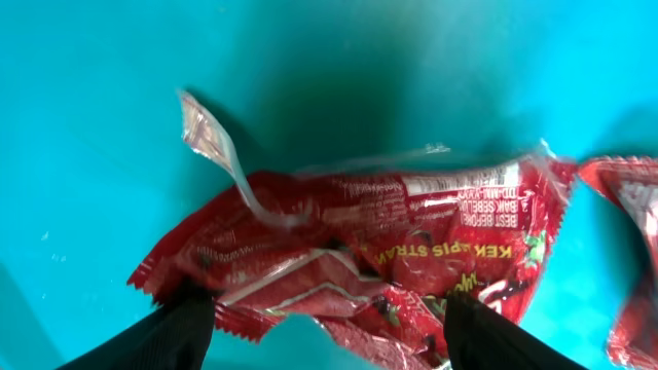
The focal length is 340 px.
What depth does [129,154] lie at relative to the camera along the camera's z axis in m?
0.120

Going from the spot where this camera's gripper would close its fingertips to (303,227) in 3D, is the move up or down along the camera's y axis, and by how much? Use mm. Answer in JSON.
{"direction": "up", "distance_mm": 22}

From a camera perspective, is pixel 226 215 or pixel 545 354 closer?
pixel 545 354

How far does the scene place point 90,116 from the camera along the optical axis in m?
0.117

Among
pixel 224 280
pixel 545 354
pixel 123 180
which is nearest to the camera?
pixel 545 354

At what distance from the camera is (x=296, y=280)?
0.295ft

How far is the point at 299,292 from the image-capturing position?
91 millimetres

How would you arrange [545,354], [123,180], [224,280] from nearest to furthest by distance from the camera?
[545,354] < [224,280] < [123,180]

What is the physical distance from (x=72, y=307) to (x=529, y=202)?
19.1cm

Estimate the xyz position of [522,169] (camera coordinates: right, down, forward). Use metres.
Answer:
(0.055, -0.005, 0.095)

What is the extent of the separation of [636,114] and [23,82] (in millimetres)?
198

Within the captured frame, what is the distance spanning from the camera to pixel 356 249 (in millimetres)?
93

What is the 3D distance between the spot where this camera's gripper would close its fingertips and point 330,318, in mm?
8

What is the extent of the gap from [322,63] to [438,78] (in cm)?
3.5

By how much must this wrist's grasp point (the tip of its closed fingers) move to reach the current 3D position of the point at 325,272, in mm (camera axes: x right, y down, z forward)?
(0, -10, -4)

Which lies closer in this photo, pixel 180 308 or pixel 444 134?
pixel 180 308

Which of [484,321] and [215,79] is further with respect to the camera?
[215,79]

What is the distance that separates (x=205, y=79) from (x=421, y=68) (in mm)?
68

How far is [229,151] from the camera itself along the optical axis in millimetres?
107

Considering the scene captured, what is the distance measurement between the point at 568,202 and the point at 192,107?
0.124 m

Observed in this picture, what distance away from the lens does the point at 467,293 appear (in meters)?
0.096

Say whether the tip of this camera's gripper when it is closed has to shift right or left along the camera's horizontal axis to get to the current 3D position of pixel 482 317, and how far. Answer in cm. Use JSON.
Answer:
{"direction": "right", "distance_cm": 3.6}

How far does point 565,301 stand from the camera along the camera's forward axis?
4.74 inches

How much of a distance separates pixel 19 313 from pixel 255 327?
133mm

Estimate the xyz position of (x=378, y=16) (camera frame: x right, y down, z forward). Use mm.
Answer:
(14, -49, 95)

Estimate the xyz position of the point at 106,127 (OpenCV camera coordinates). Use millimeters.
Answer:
(-79, -21, 117)

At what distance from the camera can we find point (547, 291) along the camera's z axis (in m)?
0.120
